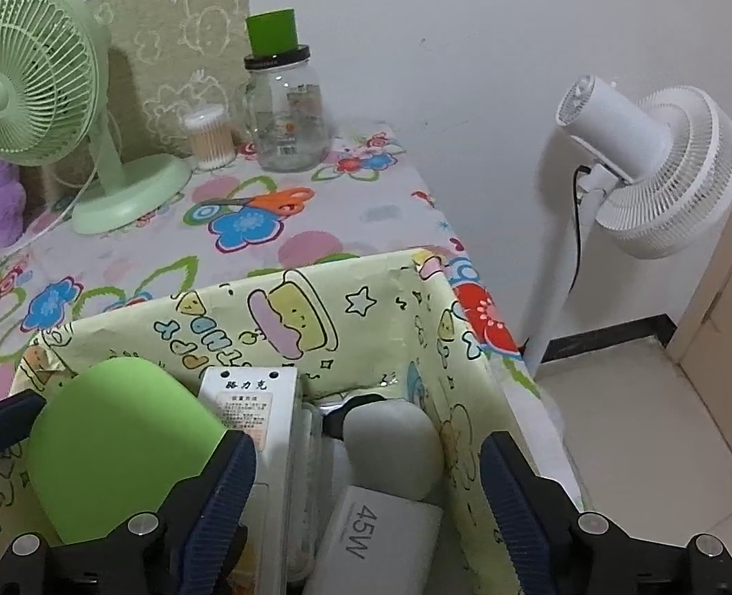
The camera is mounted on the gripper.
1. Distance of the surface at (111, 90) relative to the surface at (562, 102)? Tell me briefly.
Around 0.646 m.
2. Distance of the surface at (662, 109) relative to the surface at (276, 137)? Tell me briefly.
Around 0.548 m.
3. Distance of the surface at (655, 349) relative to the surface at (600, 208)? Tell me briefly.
Around 0.841 m.
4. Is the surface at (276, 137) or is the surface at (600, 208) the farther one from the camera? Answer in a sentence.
The farther one is the surface at (600, 208).
